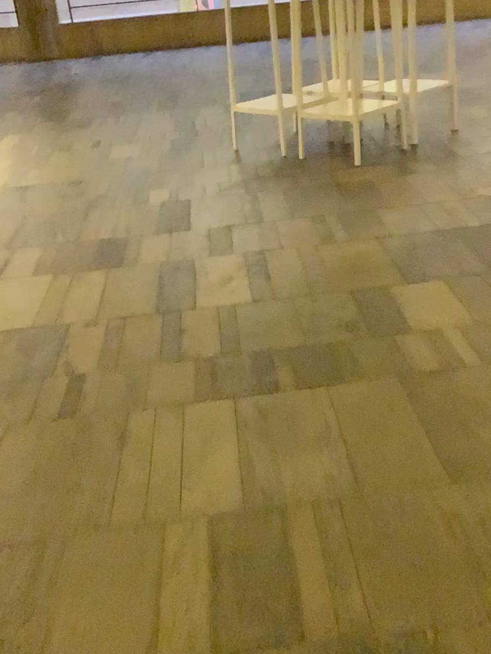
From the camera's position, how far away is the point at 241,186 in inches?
192

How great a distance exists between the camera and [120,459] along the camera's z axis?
2.29 m

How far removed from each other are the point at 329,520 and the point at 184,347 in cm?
114

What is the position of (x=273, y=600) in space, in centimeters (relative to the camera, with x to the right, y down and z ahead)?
(6, 56, 170)

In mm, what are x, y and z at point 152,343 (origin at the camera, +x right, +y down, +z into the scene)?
(-322, 59, 2987)

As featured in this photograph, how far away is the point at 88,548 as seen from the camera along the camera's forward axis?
1937mm

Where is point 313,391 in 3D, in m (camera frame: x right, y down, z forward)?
(0.20, 0.19, 2.52)

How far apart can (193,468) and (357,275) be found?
1.44 m

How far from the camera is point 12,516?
209 cm

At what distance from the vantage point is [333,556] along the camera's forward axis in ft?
5.92

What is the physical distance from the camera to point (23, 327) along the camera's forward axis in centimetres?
326

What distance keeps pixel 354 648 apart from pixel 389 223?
2723 millimetres

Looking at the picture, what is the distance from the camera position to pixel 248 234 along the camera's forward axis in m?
4.03

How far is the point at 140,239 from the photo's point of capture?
4151 millimetres

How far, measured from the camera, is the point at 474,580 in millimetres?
1679
